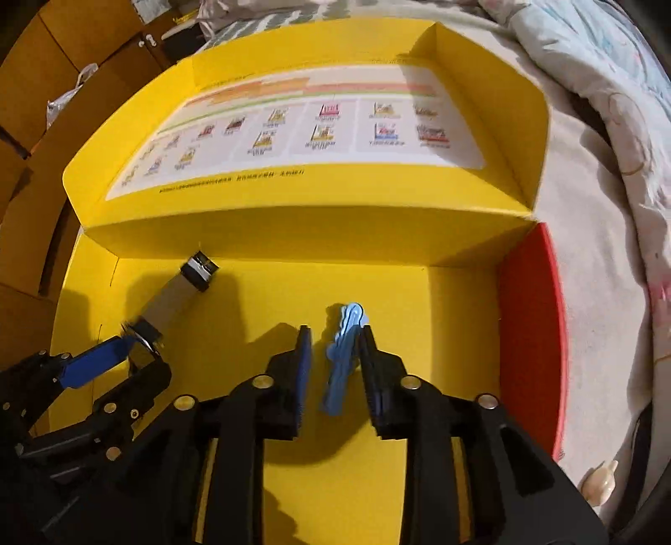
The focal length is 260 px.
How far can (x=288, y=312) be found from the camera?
0.470ft

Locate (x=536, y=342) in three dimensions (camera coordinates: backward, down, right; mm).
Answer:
(-83, 32, 89)

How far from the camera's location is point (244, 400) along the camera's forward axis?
0.07 meters

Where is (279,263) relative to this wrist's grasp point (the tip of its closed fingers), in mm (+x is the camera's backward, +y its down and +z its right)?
(-27, -40, -33)

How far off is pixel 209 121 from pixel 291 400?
0.21 meters

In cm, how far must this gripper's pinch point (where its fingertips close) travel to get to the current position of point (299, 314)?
2.5

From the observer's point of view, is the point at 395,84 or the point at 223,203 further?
the point at 395,84

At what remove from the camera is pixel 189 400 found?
0.212ft

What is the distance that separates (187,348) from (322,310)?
0.306 feet

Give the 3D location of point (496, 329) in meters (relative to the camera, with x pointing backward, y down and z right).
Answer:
(-0.120, 0.033, 0.091)

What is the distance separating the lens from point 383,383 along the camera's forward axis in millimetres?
80

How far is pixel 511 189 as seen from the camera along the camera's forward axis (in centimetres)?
9.7

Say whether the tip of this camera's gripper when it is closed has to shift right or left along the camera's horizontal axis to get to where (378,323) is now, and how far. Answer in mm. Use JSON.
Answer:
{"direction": "right", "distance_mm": 24}

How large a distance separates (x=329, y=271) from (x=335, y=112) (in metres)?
0.10

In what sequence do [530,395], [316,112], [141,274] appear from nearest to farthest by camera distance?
[530,395] → [316,112] → [141,274]

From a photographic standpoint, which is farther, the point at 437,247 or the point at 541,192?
the point at 437,247

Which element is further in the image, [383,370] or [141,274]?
[141,274]

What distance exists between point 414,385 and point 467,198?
0.08m

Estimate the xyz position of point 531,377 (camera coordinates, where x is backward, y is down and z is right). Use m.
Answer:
(-0.081, 0.048, 0.088)

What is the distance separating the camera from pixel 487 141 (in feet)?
0.38

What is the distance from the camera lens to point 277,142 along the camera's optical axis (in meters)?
0.14

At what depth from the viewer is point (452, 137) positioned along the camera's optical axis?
11.9 centimetres

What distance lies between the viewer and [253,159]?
0.427ft

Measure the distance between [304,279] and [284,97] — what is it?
0.476ft

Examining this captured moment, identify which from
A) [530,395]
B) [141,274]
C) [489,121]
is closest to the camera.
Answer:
[530,395]

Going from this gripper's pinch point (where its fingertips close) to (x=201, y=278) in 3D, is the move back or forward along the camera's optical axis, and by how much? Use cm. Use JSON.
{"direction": "forward", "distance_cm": 2.1}

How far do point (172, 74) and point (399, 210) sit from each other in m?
0.33
